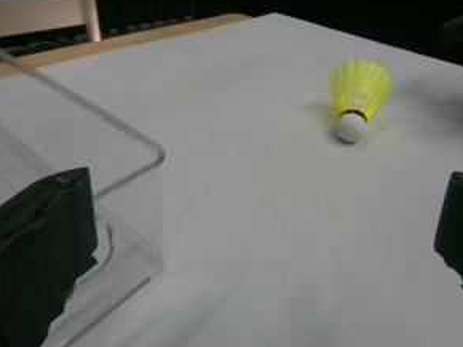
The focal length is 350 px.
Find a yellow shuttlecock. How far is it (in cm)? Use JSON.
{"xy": [361, 82], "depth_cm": 33.7}
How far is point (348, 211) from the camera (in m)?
0.25
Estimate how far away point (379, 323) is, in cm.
18.4
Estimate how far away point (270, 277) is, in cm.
20.2
